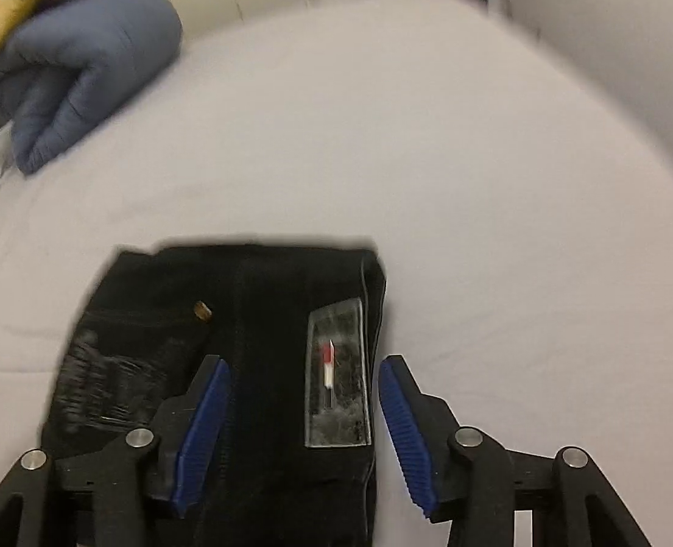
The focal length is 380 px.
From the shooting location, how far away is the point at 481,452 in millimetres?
74

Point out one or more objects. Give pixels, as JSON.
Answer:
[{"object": "white bed", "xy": [496, 211]}, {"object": "blue pillow", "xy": [87, 64]}]

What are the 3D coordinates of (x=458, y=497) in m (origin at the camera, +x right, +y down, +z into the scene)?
(0.026, 0.046, 0.066)

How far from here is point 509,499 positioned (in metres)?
0.06

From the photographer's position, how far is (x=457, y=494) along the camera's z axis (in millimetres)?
66

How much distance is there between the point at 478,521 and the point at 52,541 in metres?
0.08

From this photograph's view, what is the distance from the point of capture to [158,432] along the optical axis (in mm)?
78

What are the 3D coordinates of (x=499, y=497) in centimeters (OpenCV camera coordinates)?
(3.4, 4.5, 6.1)

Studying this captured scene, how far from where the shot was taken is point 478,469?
0.07 meters

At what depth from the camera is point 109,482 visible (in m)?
0.06

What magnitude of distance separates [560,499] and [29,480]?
0.382 feet

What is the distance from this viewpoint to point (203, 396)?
0.09m

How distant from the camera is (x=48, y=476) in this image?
0.06 metres
